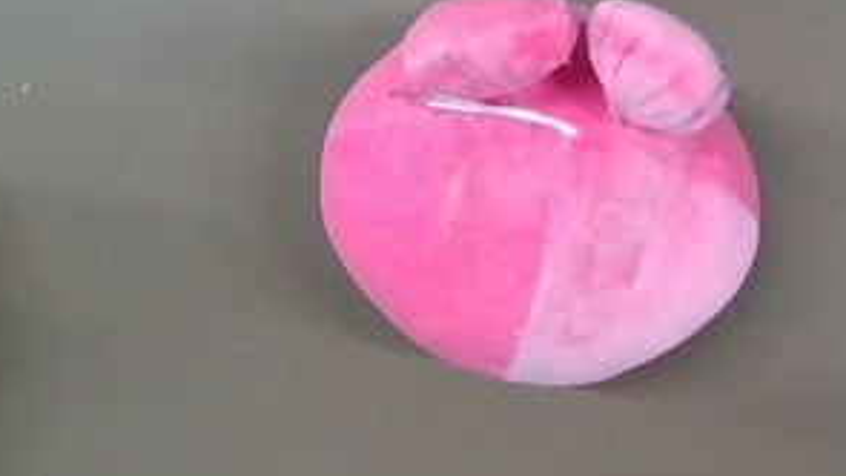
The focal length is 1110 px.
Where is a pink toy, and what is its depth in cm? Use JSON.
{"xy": [537, 190], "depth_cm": 41.0}
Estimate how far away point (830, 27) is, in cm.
53.5
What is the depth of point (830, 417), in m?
0.553
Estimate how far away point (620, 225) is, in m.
0.417
